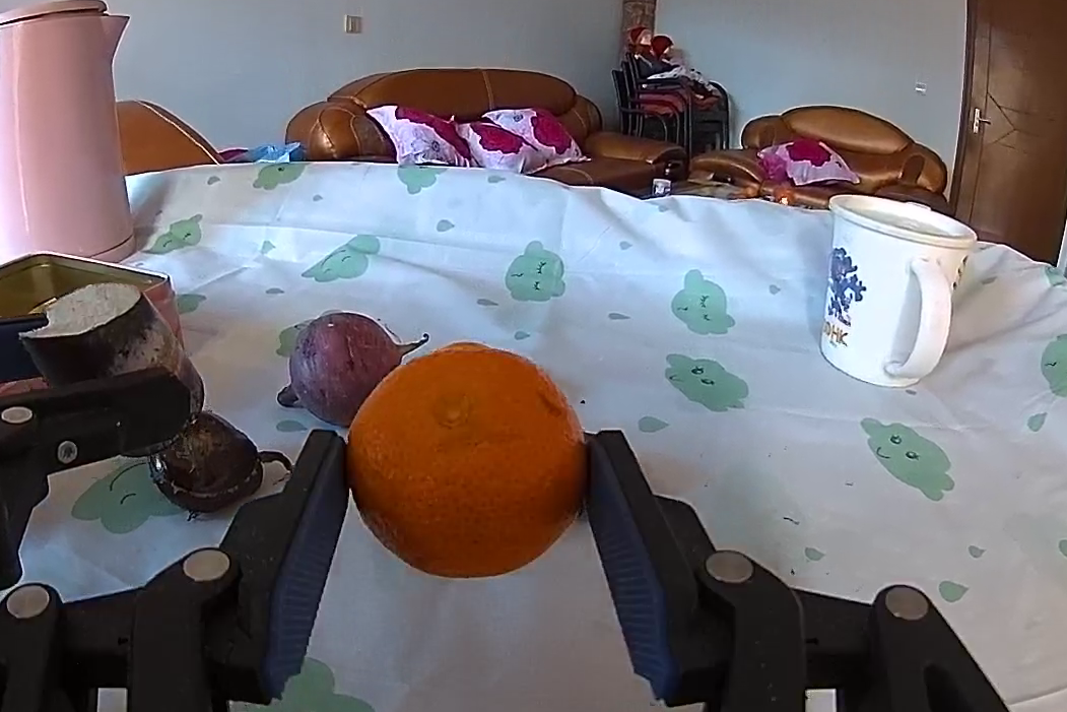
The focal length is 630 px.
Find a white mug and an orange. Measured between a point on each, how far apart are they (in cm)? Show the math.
White mug: at (897, 256), depth ~ 27.7 cm
Orange: at (468, 444), depth ~ 10.4 cm
Gap in the image plane ~ 23.8 cm
Depth gap = 27.7 - 10.4 = 17.3 cm
Distance = sqrt(gap in the image plane**2 + depth gap**2) = sqrt(23.8**2 + 17.3**2) = 29.4 cm
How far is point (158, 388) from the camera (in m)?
0.13
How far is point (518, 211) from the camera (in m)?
0.48
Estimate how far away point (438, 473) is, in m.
0.10
